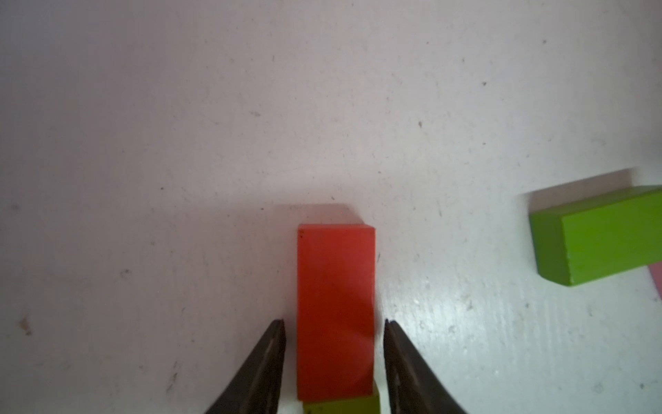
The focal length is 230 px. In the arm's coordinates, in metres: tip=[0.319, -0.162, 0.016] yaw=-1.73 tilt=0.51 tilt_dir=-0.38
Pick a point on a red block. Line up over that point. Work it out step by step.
Red block: at (335, 286)
Going straight down, the gripper lands at: (332, 334)
Gap right in the picture ≈ 0.001 m
Gap up in the picture ≈ 0.021 m
Picture right, in the arm's axes = (cos(yaw), sin(yaw)) = (cos(-1.73), sin(-1.73)) = (-0.159, -0.987)
Picture up, in the arm's axes = (-sin(yaw), cos(yaw)) = (0.987, -0.159)
Move = gap right · picture right + gap up · picture up = 0.001 · (-0.159, -0.987) + 0.021 · (0.987, -0.159) = (0.021, -0.004) m
Target = tip + move = (0.319, -0.162) + (0.021, -0.004) = (0.340, -0.166) m
Distance to move = √(0.021² + (-0.004)²) = 0.021 m
Already lined up (within 0.02 m)? 0.021 ≥ 0.02, so no
